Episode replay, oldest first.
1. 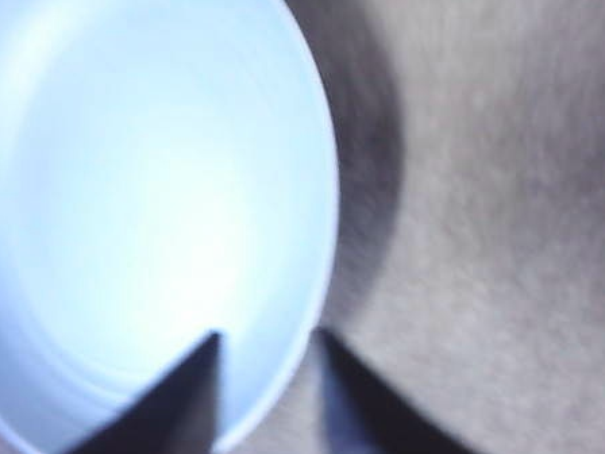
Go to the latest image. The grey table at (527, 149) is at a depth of 16.5 cm.
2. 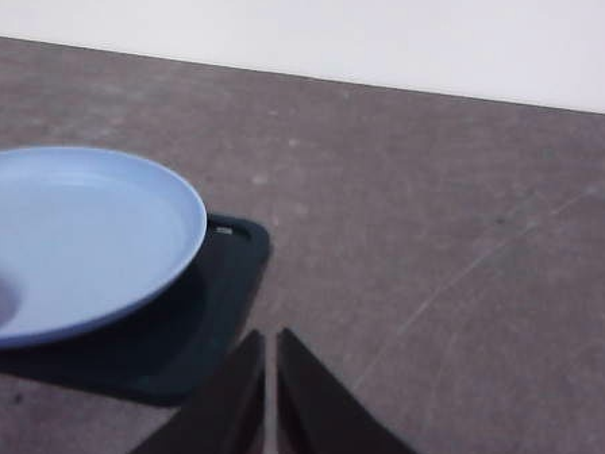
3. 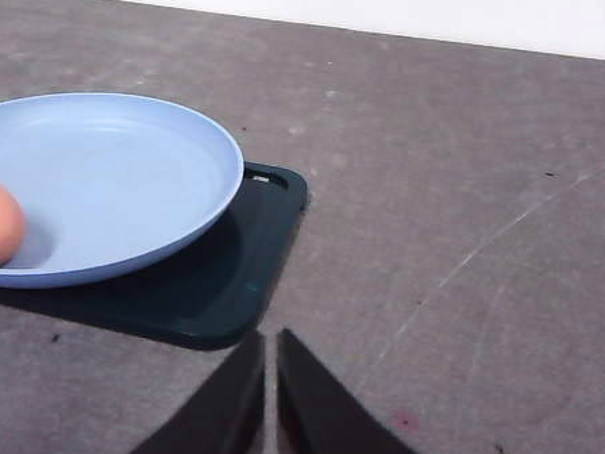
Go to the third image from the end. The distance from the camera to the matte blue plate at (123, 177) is 23.0 cm.
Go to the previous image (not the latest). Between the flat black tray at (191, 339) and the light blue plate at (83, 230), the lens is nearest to the flat black tray.
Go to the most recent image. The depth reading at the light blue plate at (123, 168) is 38.2 cm.
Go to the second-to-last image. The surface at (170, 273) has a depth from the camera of 31.6 cm.
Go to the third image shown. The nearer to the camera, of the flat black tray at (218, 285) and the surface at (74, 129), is the flat black tray at (218, 285).
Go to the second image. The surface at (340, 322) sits 35.1 cm from the camera.
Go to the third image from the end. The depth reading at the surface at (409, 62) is 17.8 cm.
